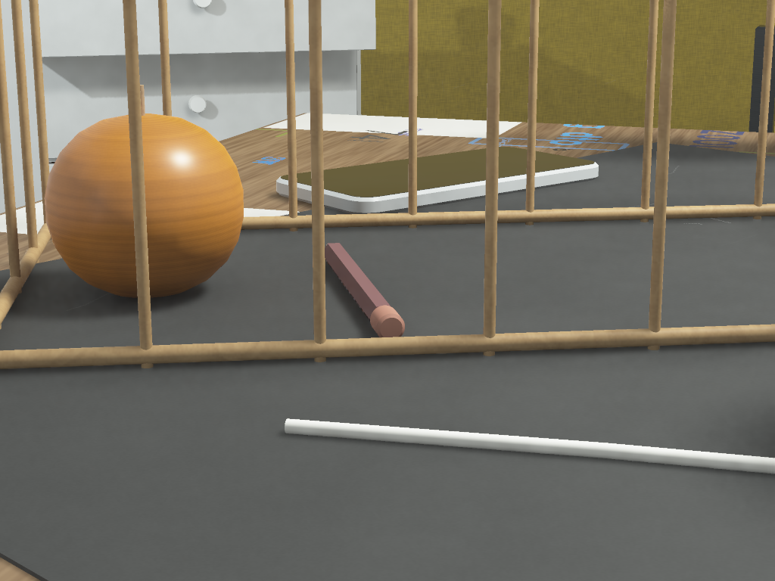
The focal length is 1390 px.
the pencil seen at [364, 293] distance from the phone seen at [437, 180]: 0.21 m
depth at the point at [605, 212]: 0.59 m
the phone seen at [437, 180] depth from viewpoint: 0.65 m
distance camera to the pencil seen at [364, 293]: 0.45 m
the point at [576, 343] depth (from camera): 0.41 m
